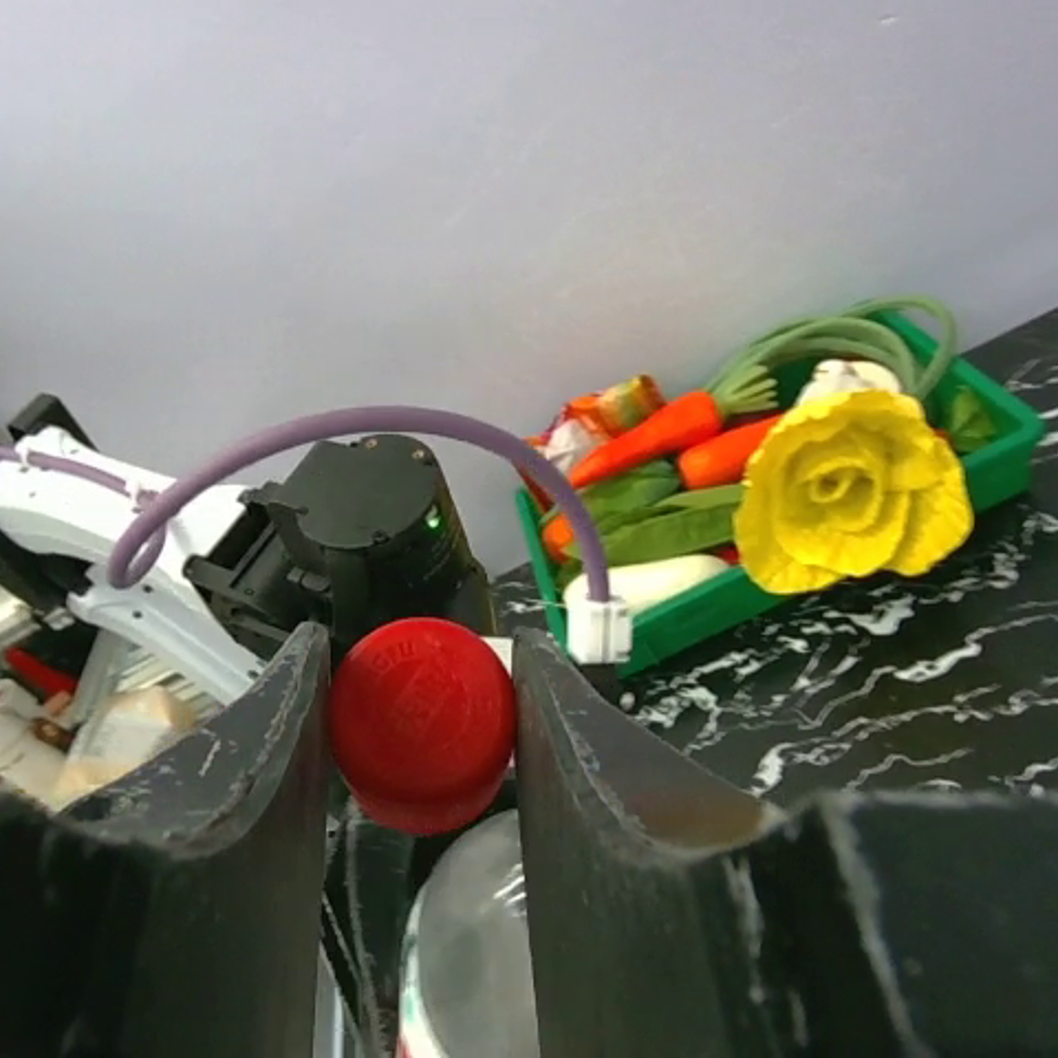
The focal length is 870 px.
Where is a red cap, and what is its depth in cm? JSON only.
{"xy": [419, 695], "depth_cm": 12.8}
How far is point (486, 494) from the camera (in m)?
0.877
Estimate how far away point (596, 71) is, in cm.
65.5
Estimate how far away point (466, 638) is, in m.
0.133
